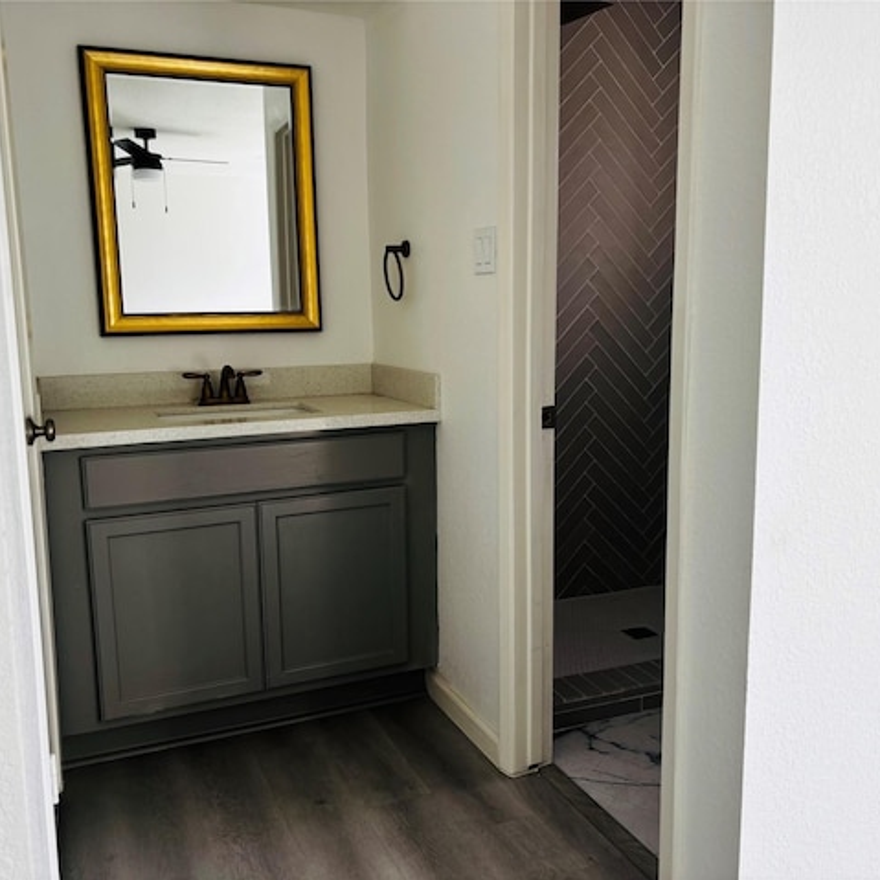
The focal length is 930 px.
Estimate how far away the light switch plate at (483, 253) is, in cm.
226.4
